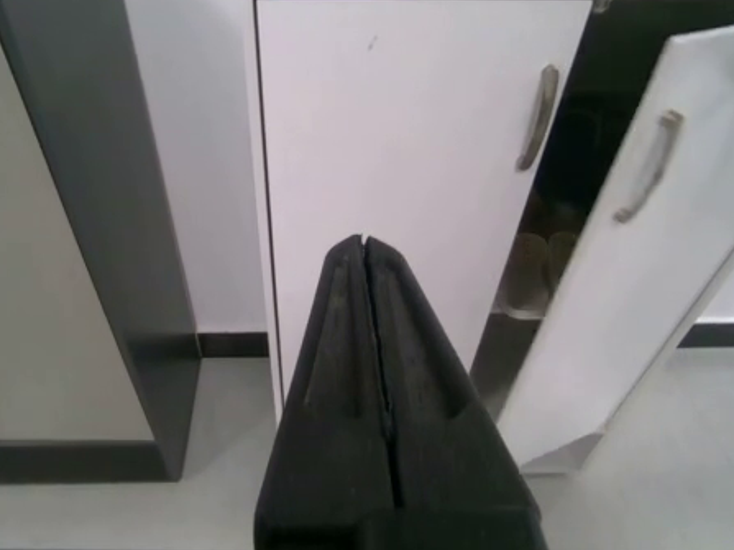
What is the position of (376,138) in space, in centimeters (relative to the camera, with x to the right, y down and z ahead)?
(0.8, -13.1, 52.3)

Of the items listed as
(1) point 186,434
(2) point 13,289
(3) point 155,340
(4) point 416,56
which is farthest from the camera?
(1) point 186,434

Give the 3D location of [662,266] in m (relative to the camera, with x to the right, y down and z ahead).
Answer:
(0.336, -0.009, 0.646)

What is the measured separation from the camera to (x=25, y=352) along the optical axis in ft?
2.222

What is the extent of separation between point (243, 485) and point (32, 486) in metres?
0.385

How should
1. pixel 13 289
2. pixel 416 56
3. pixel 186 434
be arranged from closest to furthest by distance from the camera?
1. pixel 416 56
2. pixel 13 289
3. pixel 186 434

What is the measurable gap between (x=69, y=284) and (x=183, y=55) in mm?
354

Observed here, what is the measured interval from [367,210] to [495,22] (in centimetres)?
21.9

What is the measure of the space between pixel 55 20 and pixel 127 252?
305mm

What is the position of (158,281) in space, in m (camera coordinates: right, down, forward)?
(-0.339, 0.011, 0.845)

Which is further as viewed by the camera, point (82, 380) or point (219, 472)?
point (219, 472)

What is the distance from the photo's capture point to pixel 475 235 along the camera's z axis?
620 millimetres

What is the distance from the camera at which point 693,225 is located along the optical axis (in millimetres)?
611

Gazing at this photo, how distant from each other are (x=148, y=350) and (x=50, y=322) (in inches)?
6.79

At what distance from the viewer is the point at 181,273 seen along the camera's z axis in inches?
38.70

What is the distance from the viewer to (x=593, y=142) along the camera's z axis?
685 mm

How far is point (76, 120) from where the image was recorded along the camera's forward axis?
0.538m

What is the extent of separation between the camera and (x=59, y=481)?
925mm

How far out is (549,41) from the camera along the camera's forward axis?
473 millimetres

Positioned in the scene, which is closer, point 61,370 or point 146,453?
point 61,370

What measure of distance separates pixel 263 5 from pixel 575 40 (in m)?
0.265

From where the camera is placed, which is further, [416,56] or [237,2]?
[237,2]

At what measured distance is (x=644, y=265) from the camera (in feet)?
2.058
